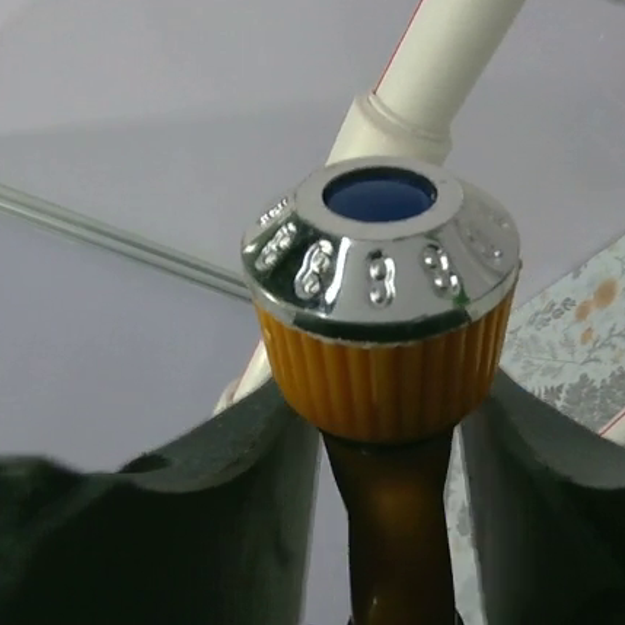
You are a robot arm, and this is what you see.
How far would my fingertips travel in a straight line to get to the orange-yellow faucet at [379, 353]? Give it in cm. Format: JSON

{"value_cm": 7.0}

